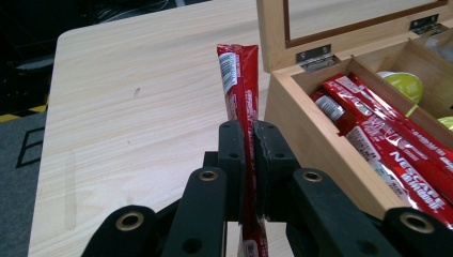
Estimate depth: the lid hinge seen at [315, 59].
0.214 m.

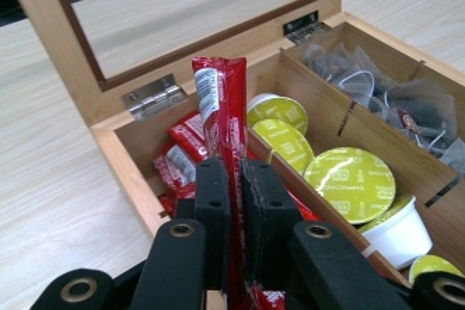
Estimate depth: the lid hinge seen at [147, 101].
0.202 m.

